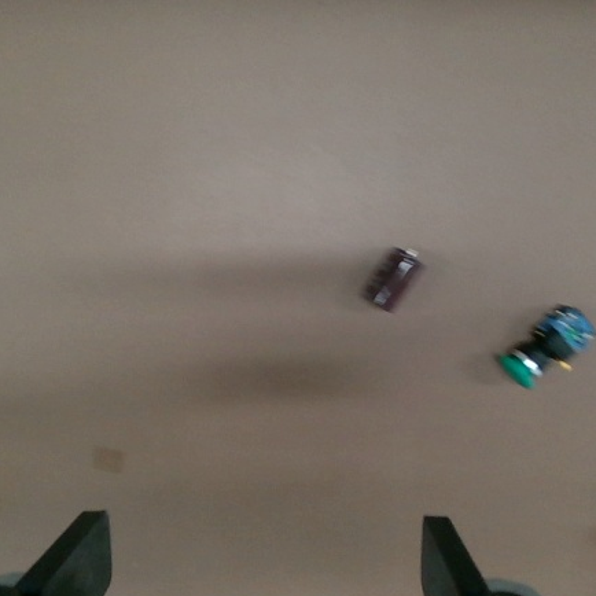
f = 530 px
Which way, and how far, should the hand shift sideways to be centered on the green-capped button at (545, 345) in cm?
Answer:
right 22.6cm
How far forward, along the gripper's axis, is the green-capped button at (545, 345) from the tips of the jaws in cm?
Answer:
30.6cm
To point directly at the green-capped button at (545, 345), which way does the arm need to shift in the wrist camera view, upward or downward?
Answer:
up
